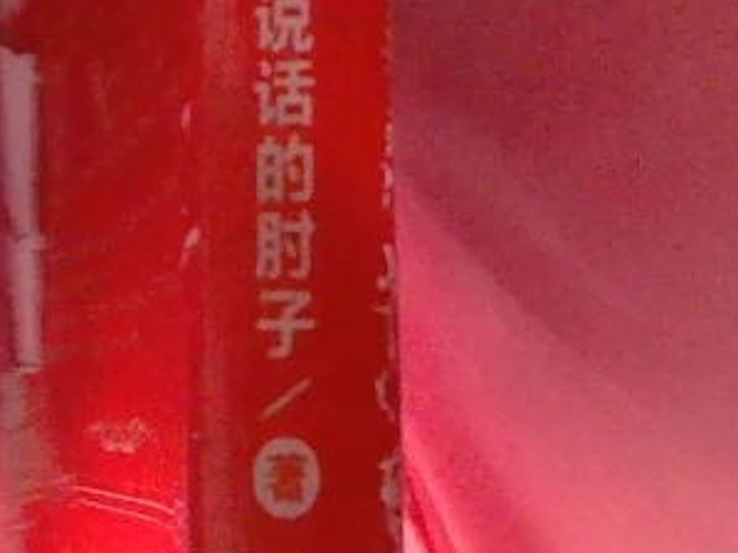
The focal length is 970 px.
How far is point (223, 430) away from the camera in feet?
0.184

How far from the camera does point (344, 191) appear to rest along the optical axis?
0.059m

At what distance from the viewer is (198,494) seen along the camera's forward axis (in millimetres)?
57

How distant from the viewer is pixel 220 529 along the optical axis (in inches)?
2.20

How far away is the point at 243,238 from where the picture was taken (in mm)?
57

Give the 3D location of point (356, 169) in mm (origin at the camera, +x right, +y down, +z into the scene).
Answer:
(-1, -6, 59)

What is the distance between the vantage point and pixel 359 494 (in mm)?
57

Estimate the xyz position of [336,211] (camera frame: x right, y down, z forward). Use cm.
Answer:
(-0.2, -0.4, 5.8)

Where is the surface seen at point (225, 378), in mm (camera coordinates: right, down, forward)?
(-8, 6, 56)

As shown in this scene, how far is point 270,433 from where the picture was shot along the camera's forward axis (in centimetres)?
5.6

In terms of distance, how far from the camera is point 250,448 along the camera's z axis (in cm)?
5.6

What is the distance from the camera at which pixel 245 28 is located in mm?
59
